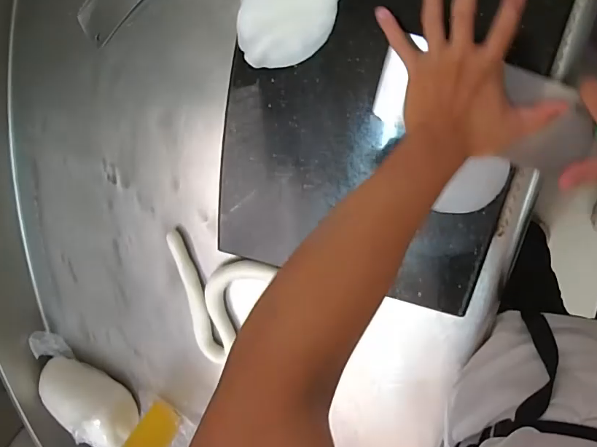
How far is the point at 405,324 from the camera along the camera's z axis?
52.8 cm

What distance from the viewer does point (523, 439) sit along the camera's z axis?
0.995 ft

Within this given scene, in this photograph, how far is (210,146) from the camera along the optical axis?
0.51 meters

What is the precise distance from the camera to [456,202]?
429 millimetres

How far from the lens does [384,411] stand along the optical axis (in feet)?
1.89

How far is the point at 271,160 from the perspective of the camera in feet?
1.60

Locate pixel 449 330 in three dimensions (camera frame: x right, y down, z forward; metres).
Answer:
(0.178, 0.128, 0.503)

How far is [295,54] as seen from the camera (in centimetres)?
43.0

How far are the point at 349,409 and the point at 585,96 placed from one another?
0.51m

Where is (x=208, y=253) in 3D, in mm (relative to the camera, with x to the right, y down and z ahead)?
(-119, 34, 579)

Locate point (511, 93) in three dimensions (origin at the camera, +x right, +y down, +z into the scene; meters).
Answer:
(0.176, -0.121, 0.354)

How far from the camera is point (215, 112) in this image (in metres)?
0.49

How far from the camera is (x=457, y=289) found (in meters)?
0.46
